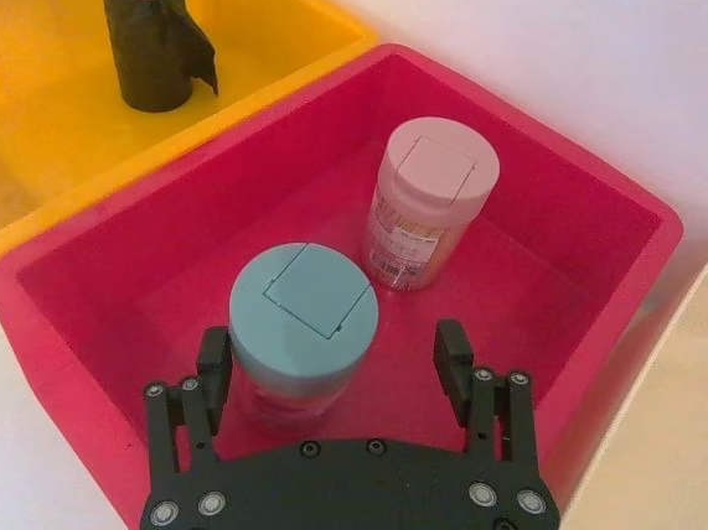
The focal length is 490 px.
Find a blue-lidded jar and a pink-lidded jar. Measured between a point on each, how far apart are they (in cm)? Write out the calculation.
Blue-lidded jar: at (301, 321), depth ≈ 15.0 cm
Pink-lidded jar: at (429, 201), depth ≈ 19.9 cm
Gap across the image ≈ 6.5 cm
Depth gap = 19.9 - 15.0 = 4.9 cm
Total distance = √(gap across the image² + depth gap²) = √(6.5² + 4.9²) = 8.1 cm
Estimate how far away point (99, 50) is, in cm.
33.2
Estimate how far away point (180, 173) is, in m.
0.206
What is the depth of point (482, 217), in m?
0.289
